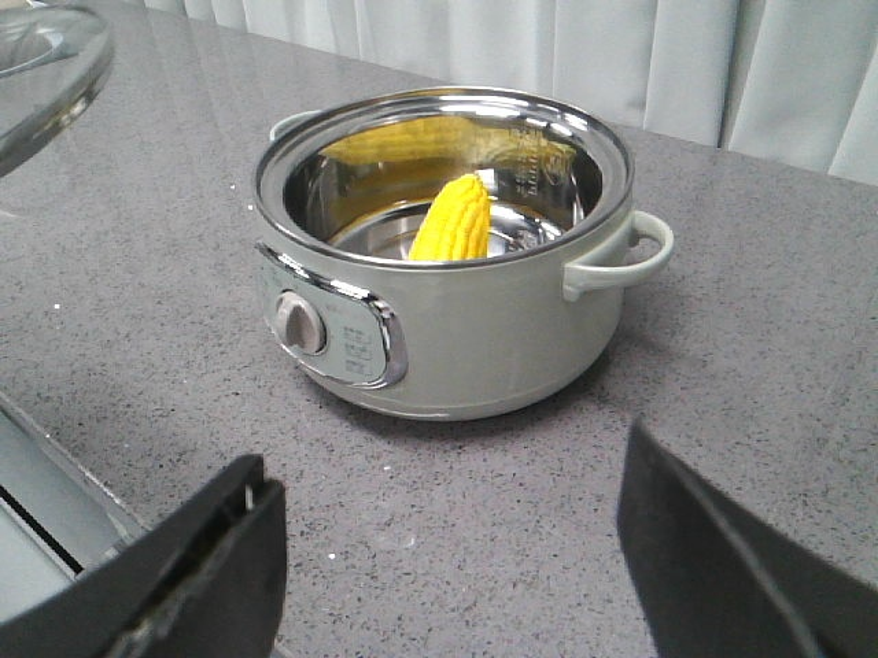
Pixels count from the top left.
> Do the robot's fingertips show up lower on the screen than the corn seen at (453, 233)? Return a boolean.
True.
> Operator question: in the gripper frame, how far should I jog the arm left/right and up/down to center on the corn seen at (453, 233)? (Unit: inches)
Right 0.3 inches / down 1.3 inches.
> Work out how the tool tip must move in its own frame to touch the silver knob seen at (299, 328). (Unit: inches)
Left 3.2 inches / down 2.8 inches / forward 10.2 inches.
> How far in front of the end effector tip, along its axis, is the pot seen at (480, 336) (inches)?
~9.5 inches.
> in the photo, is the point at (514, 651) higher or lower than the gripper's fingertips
Lower.
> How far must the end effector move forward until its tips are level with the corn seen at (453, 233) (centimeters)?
~32.9 centimeters.
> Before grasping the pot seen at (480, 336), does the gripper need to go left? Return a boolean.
False
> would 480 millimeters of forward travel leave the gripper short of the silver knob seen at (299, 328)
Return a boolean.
False
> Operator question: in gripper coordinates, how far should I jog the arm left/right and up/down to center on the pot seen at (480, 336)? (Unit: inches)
Right 0.8 inches / down 2.8 inches.
